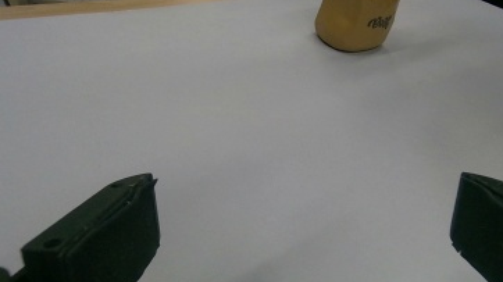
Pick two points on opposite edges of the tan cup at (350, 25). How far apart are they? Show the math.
True size ≈ 8.1 cm
Endpoints: (316, 25), (392, 25)
Size in pixels = 392 − 316 = 76 px
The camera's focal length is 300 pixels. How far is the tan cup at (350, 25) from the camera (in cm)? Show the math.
Distance from the camera = focal length × true size / size in pixels = 300 × 8.1 / 76 = 32.0 cm
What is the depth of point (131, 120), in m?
0.212
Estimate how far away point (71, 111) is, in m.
0.211
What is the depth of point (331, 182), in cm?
19.3
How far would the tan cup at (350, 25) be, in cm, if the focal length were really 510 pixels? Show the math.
Distance from the camera = focal length × true size / size in pixels = 510 × 8.1 / 76 = 54.4 cm
